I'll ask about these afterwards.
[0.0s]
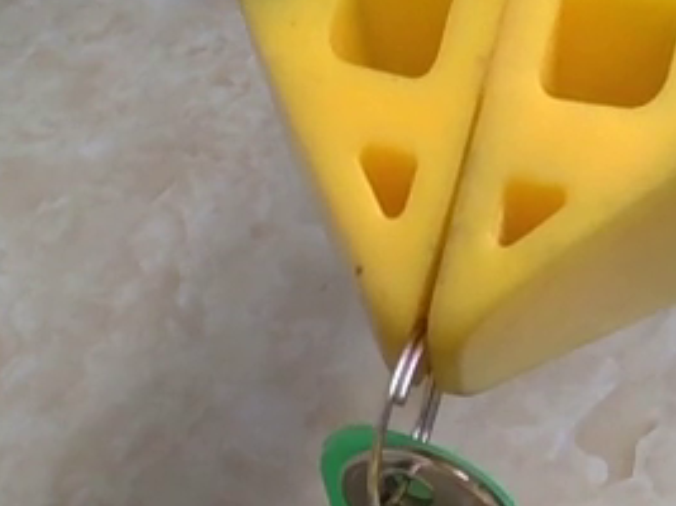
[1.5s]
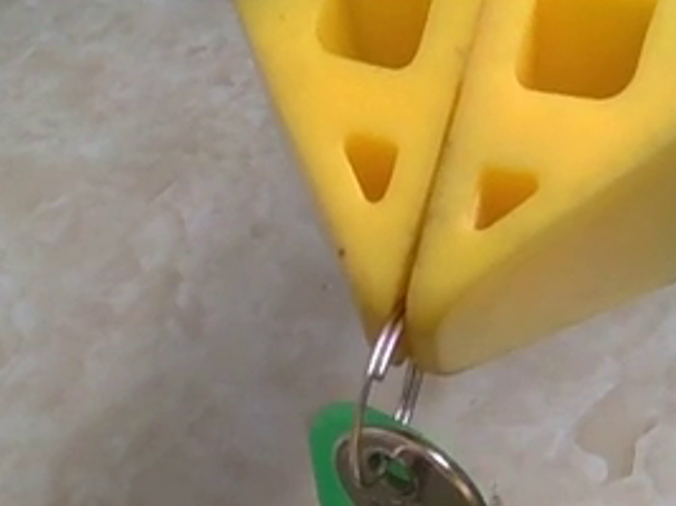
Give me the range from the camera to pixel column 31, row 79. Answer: ~65.7 centimetres
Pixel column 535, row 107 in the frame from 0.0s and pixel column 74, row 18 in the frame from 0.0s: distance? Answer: ~68.0 centimetres
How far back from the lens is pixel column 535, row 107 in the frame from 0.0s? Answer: ~8.3 centimetres
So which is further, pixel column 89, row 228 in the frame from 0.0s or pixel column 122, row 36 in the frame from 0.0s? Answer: Pixel column 122, row 36 in the frame from 0.0s
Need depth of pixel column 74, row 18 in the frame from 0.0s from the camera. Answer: ~71.4 centimetres
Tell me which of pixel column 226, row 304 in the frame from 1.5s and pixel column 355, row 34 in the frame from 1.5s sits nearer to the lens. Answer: Pixel column 355, row 34 in the frame from 1.5s
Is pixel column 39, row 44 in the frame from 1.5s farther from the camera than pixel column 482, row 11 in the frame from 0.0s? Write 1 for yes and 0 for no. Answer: 1
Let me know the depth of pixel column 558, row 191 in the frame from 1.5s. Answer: ~8.4 centimetres
